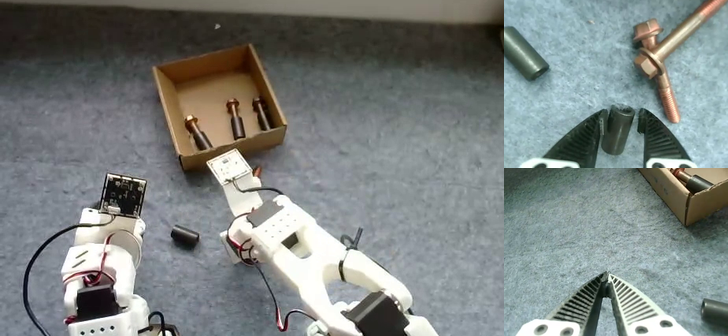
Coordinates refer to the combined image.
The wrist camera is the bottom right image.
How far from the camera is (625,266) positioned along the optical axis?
0.609 ft

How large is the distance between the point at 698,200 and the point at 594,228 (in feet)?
0.44

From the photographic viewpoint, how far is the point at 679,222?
0.18m

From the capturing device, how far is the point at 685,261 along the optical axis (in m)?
0.17

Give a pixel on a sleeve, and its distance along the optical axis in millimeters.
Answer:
(714,312), 127 millimeters

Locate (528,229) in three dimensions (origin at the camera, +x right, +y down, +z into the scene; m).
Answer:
(-0.152, -0.039, 0.275)

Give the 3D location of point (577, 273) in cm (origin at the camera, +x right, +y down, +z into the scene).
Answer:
(-5.0, 2.8, 20.4)

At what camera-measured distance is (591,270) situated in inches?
7.82

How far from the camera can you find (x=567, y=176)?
0.30 m

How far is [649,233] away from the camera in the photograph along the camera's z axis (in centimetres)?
19.3

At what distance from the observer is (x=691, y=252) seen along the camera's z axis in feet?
0.55

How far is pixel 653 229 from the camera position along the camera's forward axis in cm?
19.3

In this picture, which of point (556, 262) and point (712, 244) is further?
point (556, 262)

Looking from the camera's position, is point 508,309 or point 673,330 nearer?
point 673,330

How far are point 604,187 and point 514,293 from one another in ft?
0.68

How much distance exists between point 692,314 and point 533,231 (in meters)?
0.26

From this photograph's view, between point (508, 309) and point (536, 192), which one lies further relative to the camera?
point (536, 192)

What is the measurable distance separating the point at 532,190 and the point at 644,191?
0.24 m
